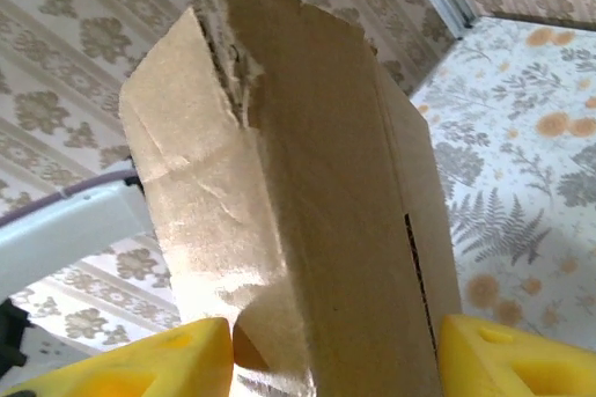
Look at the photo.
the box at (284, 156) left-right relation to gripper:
Left.
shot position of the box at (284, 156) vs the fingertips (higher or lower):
Higher.
